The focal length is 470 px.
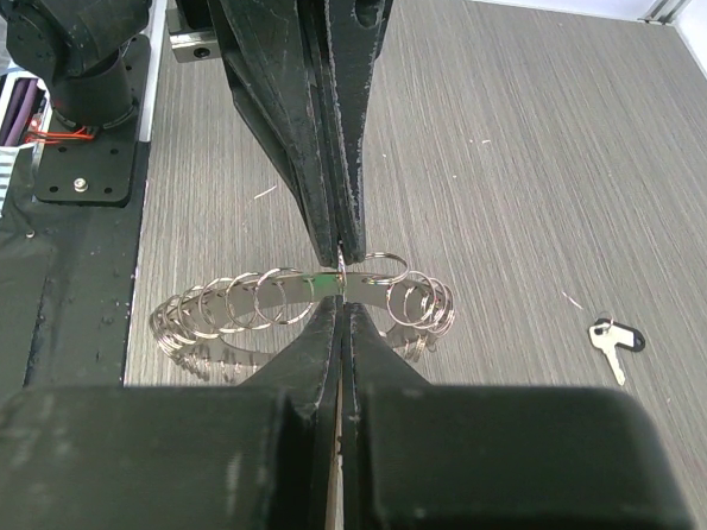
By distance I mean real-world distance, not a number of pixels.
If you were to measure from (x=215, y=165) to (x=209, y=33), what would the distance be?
255mm

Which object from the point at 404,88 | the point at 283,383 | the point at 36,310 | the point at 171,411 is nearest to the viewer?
the point at 171,411

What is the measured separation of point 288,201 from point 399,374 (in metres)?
0.338

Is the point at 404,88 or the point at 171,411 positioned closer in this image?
the point at 171,411

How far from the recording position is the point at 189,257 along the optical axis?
368 millimetres

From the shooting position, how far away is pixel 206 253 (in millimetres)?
372

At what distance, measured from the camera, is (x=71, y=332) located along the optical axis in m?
0.325

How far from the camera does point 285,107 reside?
13.0 cm

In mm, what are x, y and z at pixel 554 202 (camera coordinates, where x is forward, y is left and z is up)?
(469, -203, 63)

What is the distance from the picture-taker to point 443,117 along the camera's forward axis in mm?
493

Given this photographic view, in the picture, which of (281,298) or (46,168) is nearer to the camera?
(281,298)

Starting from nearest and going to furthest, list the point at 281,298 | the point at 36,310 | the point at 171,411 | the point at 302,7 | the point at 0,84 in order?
the point at 171,411 < the point at 302,7 < the point at 281,298 < the point at 36,310 < the point at 0,84

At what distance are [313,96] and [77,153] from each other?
334 mm

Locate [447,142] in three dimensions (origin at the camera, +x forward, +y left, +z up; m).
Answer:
(0.478, -0.097, 0.127)

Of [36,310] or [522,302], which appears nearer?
[36,310]

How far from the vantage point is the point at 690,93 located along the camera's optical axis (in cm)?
60.4

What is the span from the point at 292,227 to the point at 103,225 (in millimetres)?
150

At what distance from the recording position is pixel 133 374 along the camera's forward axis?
0.321 metres

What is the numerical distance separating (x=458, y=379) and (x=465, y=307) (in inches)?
2.48

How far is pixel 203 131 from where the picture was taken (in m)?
0.425

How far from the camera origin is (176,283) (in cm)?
35.6

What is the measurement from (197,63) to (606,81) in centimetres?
49.0

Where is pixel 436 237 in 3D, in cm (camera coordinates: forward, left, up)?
(42.2, -7.5, 2.5)
